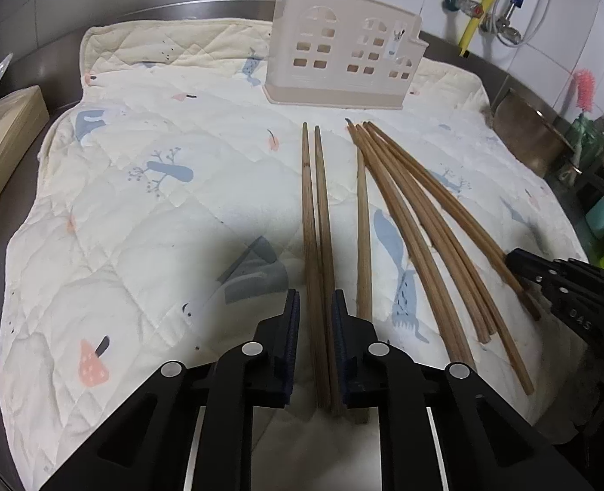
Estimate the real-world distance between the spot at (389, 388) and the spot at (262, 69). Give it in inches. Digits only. 15.1
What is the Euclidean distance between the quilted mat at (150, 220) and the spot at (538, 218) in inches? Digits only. 16.4
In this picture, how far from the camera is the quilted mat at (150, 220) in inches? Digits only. 6.3
